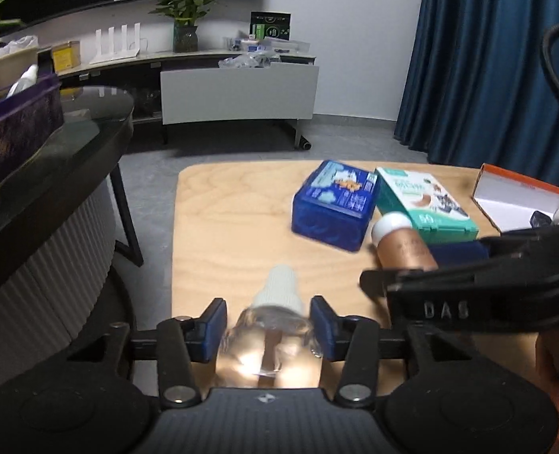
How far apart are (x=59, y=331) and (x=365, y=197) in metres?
0.310

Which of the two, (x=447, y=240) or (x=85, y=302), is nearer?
(x=447, y=240)

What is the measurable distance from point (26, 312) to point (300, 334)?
236mm

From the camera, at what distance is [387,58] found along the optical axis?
1389 millimetres

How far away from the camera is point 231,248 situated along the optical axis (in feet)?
0.655

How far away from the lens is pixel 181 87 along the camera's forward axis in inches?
34.75

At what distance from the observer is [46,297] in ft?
0.678

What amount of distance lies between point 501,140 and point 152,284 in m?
1.400

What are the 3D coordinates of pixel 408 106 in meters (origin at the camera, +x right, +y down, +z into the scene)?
(0.712, -0.670, 1.442)

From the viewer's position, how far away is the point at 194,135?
50.63 inches

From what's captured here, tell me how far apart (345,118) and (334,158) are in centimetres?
49.7

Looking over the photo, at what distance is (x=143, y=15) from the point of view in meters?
0.953

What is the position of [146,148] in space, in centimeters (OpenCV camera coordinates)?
(-57.2, -34.6, 116.6)

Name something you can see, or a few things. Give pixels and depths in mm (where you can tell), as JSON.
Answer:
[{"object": "dark glass-topped counter", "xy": [50, 156]}, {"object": "wooden table", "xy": [230, 224], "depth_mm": 220}, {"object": "black adapter", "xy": [540, 217]}, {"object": "clear glass bottle", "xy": [270, 344]}]

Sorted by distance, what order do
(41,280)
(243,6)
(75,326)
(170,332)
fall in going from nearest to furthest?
(170,332)
(41,280)
(75,326)
(243,6)

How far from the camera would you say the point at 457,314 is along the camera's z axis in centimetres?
9.3

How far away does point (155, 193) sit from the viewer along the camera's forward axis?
898 millimetres

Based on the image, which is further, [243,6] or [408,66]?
[408,66]
